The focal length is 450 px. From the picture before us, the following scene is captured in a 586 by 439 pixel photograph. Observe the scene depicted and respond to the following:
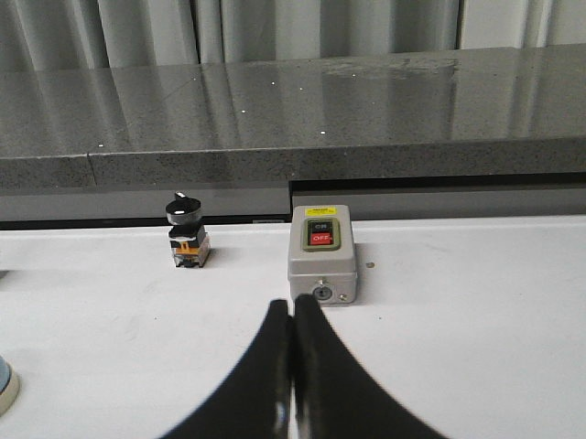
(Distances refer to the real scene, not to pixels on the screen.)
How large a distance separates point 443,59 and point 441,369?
739 mm

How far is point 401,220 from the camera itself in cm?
52.0

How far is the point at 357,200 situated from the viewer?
0.522m

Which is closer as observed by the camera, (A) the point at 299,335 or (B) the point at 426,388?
(A) the point at 299,335

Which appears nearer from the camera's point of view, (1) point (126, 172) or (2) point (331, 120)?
(1) point (126, 172)

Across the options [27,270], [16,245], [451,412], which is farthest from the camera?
[16,245]

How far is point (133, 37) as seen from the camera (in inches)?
41.73

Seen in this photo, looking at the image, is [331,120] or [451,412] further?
[331,120]

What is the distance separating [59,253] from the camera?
50.6cm

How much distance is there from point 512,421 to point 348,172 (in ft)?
0.915

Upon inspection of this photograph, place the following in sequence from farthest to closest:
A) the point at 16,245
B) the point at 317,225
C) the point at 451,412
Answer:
the point at 16,245, the point at 317,225, the point at 451,412

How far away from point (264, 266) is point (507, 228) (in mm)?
266

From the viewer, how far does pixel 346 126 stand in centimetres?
54.3

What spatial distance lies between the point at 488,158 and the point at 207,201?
31.5 cm

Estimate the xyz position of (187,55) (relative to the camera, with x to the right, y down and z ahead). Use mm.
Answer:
(-236, -353, 1041)

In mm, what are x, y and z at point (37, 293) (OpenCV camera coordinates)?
(-246, 82, 443)

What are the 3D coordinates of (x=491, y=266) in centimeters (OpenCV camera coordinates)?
(19.2, 5.5, 43.2)

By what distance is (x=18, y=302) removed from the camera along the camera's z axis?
43.1cm

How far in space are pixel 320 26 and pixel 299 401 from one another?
1.024m

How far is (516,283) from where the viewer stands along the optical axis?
0.407 m

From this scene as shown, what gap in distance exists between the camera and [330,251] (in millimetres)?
383

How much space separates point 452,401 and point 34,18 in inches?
45.65

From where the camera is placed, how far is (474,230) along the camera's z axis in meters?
0.491
